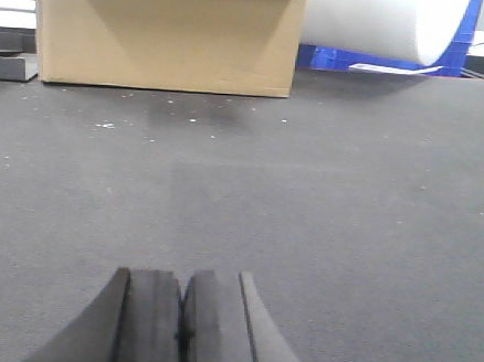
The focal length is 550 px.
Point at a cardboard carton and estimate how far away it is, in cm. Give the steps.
Pixel: (196, 21)
Endpoints: (39, 9), (300, 24)
Apparent size = √((300 - 39)² + (24 - 9)²) = 261 px
Actual size ≈ 43.6 cm
Distance from the camera = focal length · actual size / apparent size = 550 · 43.6 / 261 = 91.9 cm
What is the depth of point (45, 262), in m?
0.40
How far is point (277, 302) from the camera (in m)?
0.38
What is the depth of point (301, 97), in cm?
100.0
